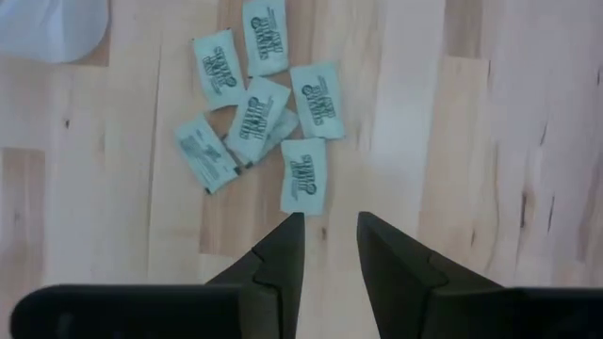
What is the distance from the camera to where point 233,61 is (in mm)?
245

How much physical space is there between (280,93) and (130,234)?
171 mm

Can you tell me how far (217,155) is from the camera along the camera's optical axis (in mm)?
247

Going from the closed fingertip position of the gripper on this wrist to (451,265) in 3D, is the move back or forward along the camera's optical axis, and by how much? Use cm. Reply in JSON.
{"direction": "back", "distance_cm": 4.0}

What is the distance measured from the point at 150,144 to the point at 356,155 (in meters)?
0.170

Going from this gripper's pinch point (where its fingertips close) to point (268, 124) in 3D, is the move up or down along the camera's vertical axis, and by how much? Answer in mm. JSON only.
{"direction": "up", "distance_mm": 54}

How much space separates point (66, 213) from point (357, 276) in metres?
0.251

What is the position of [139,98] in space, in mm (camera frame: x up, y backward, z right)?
(60, -252, -134)

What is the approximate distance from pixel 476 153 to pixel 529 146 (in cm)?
4.1

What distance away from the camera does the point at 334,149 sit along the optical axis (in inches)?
9.71

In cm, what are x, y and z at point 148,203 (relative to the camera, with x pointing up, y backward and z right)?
(-2.8, -25.4, -12.8)

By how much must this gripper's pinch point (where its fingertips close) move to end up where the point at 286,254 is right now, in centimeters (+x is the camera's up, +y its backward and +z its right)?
(-0.1, 3.6, -1.4)

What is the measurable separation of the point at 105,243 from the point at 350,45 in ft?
0.856

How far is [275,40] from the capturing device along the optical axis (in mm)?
242

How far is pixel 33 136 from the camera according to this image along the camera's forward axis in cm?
25.8

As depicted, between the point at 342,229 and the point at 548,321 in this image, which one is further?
the point at 342,229

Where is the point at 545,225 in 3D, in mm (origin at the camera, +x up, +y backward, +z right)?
(-43, -240, 194)

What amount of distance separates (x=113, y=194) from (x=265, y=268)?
0.242m

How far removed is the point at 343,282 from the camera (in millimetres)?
249

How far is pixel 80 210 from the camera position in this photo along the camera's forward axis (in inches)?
10.16

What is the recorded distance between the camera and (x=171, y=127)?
9.90 inches

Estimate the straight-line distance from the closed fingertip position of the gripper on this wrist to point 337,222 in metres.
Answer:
0.142

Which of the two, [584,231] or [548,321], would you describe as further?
[584,231]

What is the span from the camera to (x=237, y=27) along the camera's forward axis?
0.810ft

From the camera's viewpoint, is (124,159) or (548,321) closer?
(548,321)
